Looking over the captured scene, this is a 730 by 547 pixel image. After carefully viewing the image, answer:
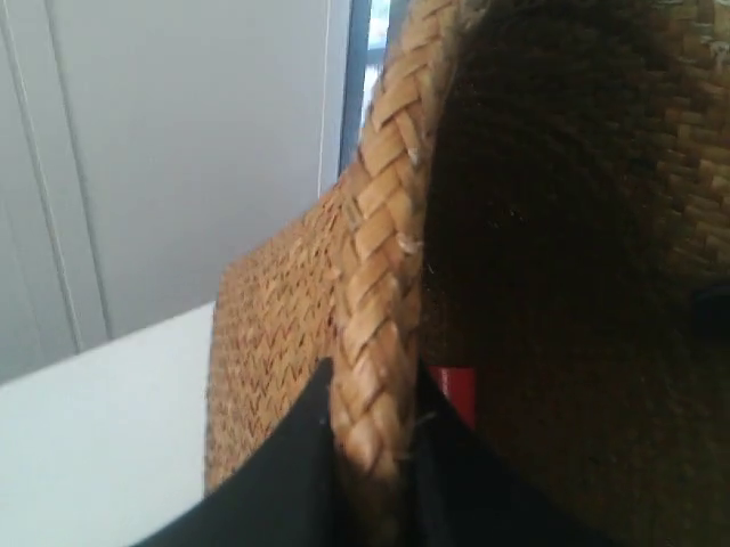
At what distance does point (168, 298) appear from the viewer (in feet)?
3.66

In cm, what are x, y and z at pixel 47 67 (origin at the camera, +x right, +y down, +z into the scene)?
(-44.5, -25.5, 80.0)

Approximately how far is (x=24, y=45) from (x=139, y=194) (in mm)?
289

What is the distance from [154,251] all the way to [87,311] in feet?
0.51

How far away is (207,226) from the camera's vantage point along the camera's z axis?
3.686 feet

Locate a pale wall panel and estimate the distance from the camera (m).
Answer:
(172, 148), 1.002 m

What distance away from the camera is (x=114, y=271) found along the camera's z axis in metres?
1.00

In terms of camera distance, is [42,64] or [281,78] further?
[281,78]

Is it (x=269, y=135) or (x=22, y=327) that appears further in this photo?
(x=269, y=135)

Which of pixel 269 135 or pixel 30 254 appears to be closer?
pixel 30 254

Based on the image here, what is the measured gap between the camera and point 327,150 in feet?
4.36

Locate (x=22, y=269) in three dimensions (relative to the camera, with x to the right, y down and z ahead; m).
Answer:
(-0.515, 0.032, 0.858)

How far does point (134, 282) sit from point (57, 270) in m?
0.16

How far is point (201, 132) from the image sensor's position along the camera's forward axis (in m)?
1.04

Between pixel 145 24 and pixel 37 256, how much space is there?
397 millimetres

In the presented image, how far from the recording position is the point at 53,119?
830 millimetres

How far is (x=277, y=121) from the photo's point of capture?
3.840 feet

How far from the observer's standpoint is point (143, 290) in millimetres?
1062
